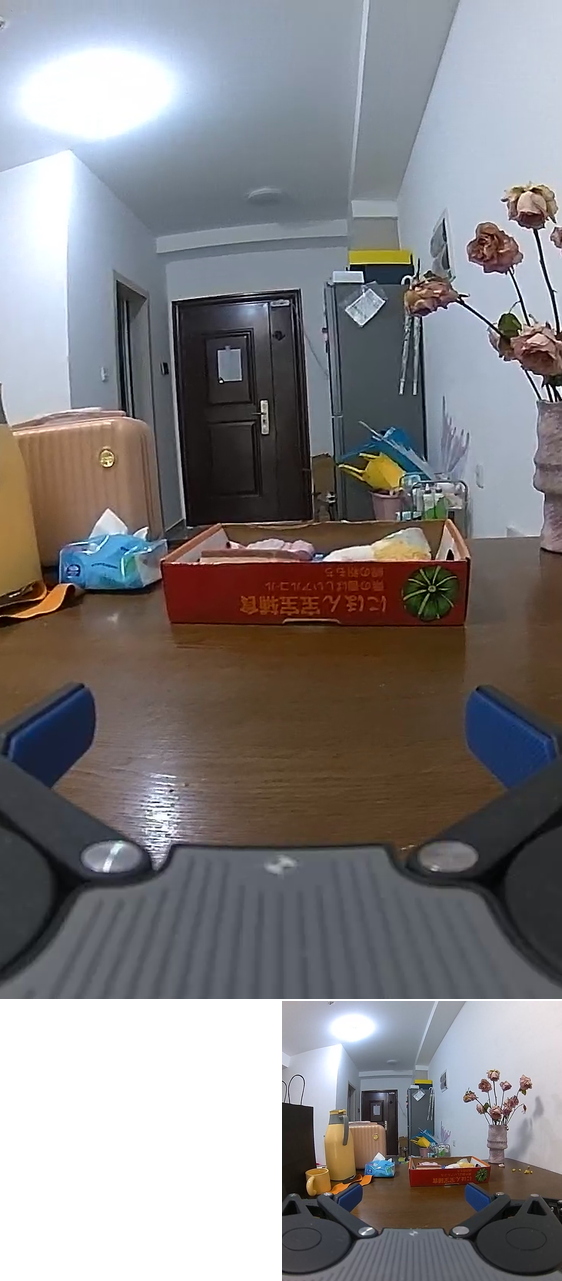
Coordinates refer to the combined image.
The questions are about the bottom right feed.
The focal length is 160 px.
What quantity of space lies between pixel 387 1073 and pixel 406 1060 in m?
0.958

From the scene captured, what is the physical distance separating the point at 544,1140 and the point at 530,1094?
0.299 meters

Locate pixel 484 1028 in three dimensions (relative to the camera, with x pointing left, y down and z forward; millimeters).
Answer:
(-609, -1068, 1170)

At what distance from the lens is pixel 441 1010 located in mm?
1642

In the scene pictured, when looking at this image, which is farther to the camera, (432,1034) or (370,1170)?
(432,1034)

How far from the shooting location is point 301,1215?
54 mm

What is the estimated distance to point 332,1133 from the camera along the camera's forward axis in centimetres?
59.5

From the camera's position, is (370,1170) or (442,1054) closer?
(370,1170)

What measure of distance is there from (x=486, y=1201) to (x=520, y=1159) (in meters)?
1.060

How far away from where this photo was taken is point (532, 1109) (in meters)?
0.816

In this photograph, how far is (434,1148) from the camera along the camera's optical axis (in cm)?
250.1

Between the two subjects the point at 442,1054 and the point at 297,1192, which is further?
the point at 442,1054

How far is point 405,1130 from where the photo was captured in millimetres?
5042

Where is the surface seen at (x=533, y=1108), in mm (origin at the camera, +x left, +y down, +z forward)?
(-689, -203, 797)

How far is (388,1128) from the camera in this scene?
16.292ft

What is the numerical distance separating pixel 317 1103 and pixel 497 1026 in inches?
119.87

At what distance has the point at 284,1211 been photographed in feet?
0.190
